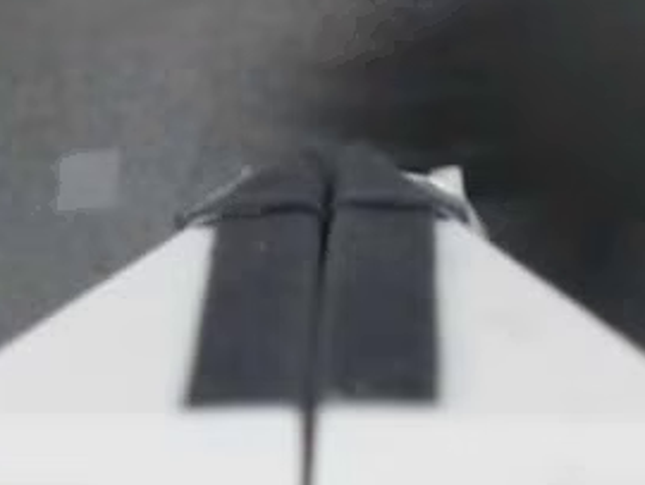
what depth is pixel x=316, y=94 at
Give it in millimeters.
473 millimeters from the camera.
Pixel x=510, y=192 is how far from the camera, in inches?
Maybe 17.4 inches.
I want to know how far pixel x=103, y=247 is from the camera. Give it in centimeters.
Estimated at 45.0 centimeters.
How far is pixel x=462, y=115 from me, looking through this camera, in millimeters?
Looks like 460 millimeters.
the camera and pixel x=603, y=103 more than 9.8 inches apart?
Yes
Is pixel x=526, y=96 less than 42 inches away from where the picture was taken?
Yes
